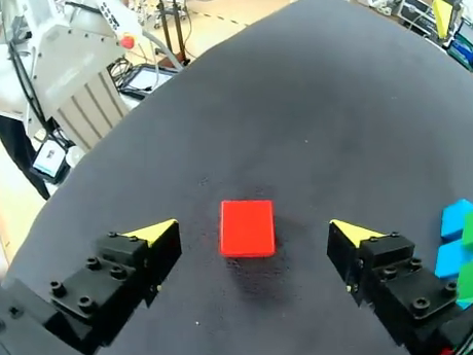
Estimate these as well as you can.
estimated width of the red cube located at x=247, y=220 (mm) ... 28
